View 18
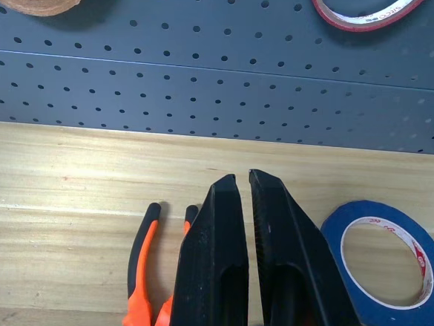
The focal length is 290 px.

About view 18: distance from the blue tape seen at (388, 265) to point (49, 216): 30.8 centimetres
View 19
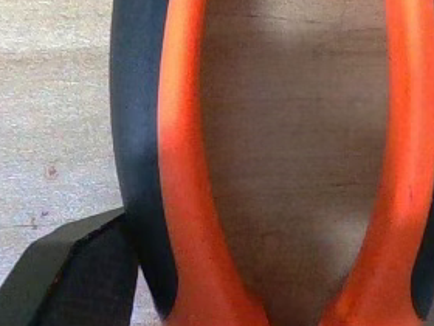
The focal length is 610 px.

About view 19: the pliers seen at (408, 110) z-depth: 8.2 centimetres
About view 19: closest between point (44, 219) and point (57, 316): point (57, 316)
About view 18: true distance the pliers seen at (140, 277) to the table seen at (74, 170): 13.5 centimetres
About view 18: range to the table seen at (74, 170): 29.2 centimetres
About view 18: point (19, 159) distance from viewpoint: 29.2 centimetres
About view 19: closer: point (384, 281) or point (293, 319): point (384, 281)
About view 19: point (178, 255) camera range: 8.8 centimetres
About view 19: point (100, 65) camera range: 10.8 centimetres
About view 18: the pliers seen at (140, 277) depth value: 22.1 centimetres
